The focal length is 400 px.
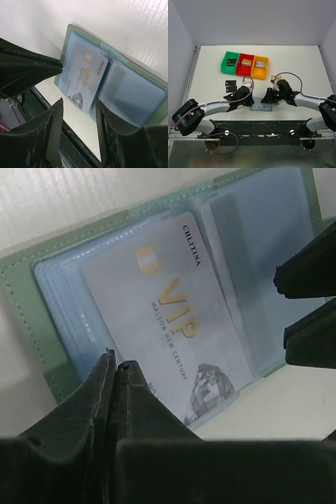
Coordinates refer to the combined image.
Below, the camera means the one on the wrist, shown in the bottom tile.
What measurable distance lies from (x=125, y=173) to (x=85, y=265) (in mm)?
43

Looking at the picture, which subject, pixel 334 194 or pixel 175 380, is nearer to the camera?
pixel 175 380

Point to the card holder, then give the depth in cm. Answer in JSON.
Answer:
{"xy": [29, 279], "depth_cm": 15.0}

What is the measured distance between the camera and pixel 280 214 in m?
0.197

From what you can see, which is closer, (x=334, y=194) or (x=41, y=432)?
(x=41, y=432)

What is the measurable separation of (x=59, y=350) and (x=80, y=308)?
0.019 meters

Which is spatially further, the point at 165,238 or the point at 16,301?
the point at 165,238

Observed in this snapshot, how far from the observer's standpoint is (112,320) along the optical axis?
0.533ft

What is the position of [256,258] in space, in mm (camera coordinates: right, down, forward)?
(42, -37, 193)

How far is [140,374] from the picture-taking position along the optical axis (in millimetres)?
126

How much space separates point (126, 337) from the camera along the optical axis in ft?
0.546

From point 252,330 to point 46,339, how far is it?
99mm

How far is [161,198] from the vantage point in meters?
0.172

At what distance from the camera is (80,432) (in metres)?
0.079

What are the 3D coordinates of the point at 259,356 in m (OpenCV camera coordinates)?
(0.045, 0.010, 0.205)

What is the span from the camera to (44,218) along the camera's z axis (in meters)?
0.150

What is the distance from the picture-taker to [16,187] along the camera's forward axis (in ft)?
0.470
